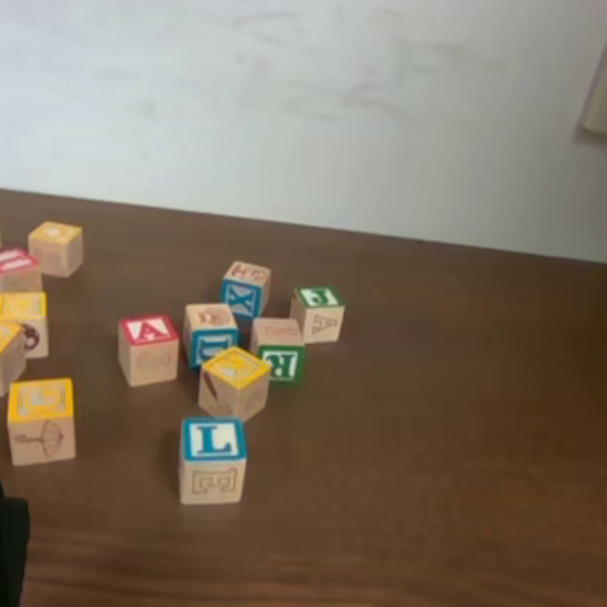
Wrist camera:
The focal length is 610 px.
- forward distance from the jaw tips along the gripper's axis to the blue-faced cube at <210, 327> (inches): 11
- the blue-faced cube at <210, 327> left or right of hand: left
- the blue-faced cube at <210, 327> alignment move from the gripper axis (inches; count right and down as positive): -2, 4
